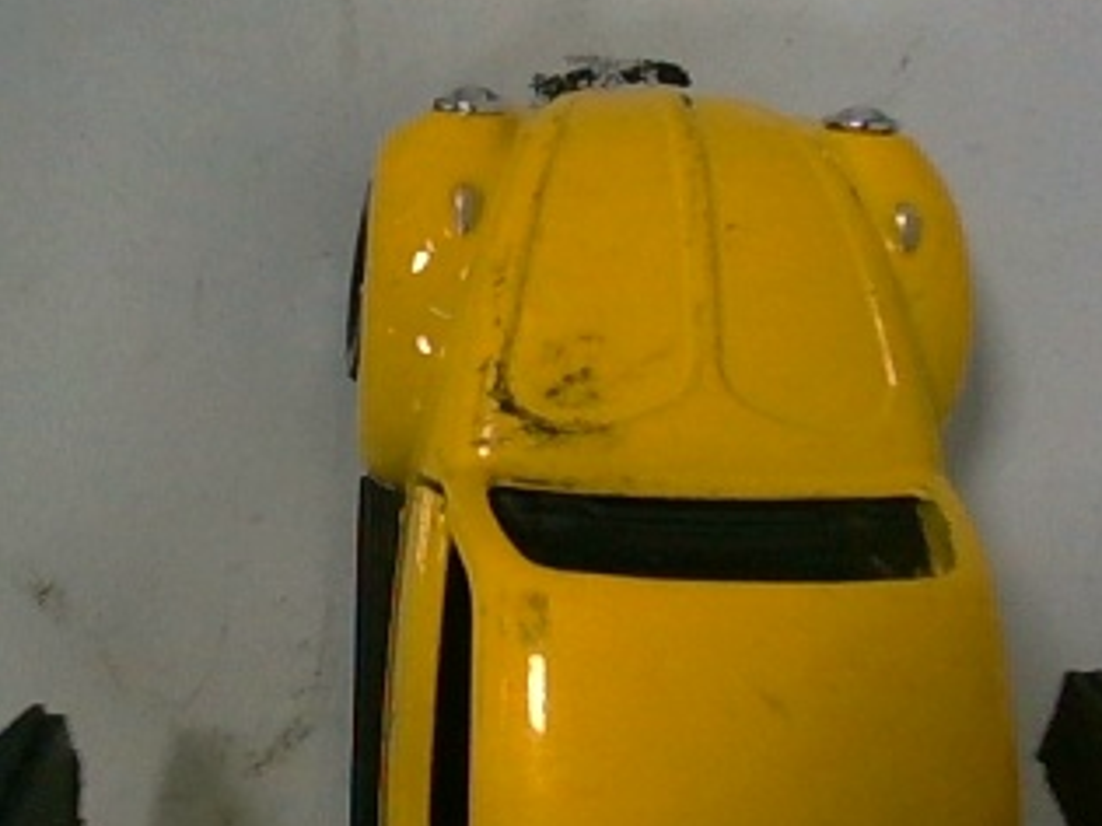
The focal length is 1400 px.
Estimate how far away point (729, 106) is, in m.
0.107
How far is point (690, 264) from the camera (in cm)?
9.9
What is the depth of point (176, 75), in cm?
13.3
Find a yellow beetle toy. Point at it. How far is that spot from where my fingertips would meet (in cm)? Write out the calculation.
Where the fingertips would meet: at (498, 721), depth ≈ 10.0 cm
Yellow beetle toy: at (687, 712), depth ≈ 8.6 cm
Ahead = object depth - fingertip depth = 8.6 - 10.0 = -1.4 cm
Right of the fingertips ≈ 1.1 cm
Down from the fingertips ≈ -0.4 cm
Distance = sqrt(ahead^2 + right^2 + down^2) = sqrt((-1.4)^2 + 1.1^2 + (-0.4)^2) = 1.8 cm
